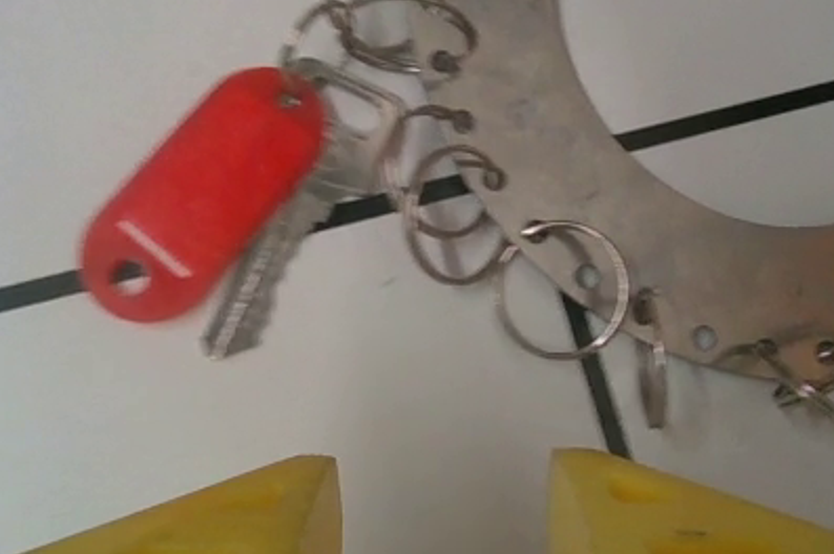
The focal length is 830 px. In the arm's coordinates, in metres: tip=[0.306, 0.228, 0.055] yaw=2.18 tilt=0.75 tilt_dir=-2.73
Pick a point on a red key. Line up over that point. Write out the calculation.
Red key: at (200, 198)
Going straight down, the gripper lands at: (400, 478)
Error right in the picture: about -0.032 m
Error up in the picture: about 0.045 m
Picture right, in the arm's axes = (cos(yaw), sin(yaw)) = (cos(2.18), sin(2.18)) = (-0.572, 0.820)
Picture up, in the arm's axes = (-sin(yaw), cos(yaw)) = (-0.820, -0.572)
Move = error right * picture right + error up * picture up = -0.032 * (-0.572, 0.820) + 0.045 * (-0.820, -0.572) = (-0.019, -0.052) m
New position = tip + move = (0.306, 0.228) + (-0.019, -0.052) = (0.287, 0.176) m
Length of the move = sqrt((-0.019)^2 + (-0.052)^2) = 0.055 m
Lined up before moving (within 0.02 m)? 0.055 >= 0.02, so no
